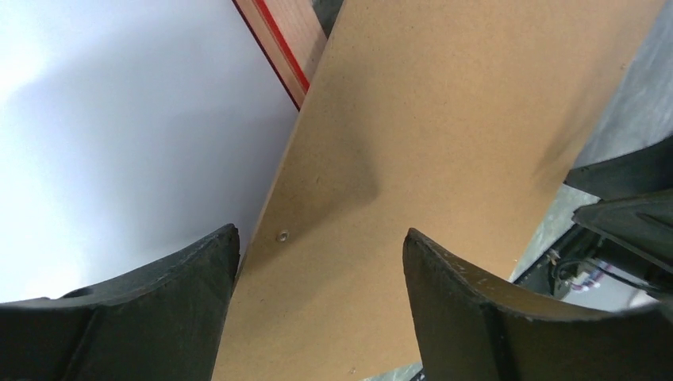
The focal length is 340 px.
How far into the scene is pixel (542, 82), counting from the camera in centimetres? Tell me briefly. Estimated at 23.5 centimeters.
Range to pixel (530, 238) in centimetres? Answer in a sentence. The camera is 34.3 centimeters from pixel (530, 238).
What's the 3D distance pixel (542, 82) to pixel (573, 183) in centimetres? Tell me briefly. ~13.7 centimeters
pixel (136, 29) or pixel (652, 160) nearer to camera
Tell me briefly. Pixel (136, 29).
